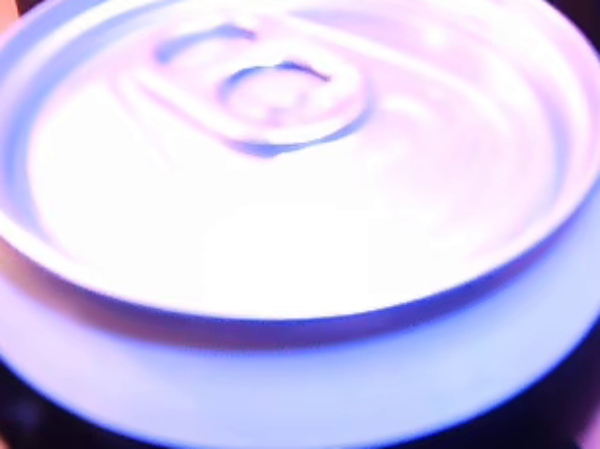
The spot at pixel x=427, y=416 sits 61 millimeters from the camera.
The spot at pixel x=427, y=416 and the spot at pixel x=356, y=184 sit about 17 millimeters from each other.
In camera coordinates, the spot at pixel x=497, y=174 has a depth of 66 millimeters.
